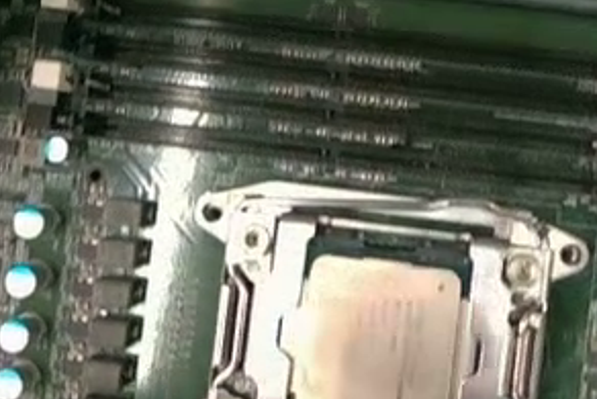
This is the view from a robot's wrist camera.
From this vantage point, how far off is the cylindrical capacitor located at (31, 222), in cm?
20.3
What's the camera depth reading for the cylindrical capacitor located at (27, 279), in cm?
20.2
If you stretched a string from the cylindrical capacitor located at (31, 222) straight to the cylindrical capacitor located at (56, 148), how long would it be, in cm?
1.9
